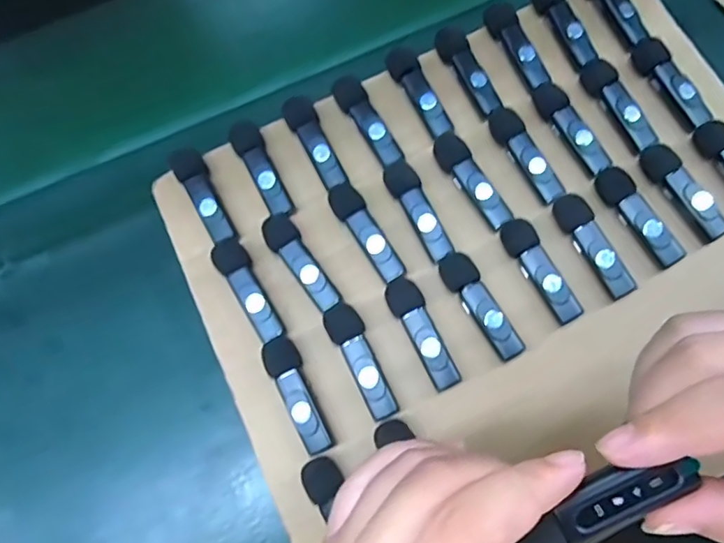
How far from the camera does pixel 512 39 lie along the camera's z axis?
1.083ft

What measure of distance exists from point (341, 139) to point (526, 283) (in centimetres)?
14.4

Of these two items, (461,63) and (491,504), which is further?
(461,63)

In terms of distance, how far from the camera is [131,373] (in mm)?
359

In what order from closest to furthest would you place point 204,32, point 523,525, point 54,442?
point 523,525 < point 54,442 < point 204,32

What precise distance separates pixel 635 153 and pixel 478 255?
113 millimetres

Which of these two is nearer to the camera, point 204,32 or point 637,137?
point 637,137

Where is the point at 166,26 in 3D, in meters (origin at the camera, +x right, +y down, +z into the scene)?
(-0.419, -0.528, 1.185)

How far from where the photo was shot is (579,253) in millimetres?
298

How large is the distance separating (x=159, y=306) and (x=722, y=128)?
1.213 ft

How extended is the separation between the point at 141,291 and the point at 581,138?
0.982 feet

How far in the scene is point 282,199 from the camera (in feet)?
1.06

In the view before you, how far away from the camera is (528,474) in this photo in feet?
0.48

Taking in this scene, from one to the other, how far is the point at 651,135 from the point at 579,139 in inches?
1.69

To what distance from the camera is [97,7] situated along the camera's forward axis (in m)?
1.09

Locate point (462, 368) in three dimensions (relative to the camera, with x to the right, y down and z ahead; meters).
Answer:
(0.056, 0.054, 0.295)

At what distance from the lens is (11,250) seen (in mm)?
387

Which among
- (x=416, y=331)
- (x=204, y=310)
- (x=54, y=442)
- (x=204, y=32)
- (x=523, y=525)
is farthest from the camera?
(x=204, y=32)

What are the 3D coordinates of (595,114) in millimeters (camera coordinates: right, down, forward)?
(147, -99, 324)

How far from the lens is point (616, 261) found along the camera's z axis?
0.936ft

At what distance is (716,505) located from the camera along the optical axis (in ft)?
0.48

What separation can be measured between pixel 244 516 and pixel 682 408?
271 millimetres
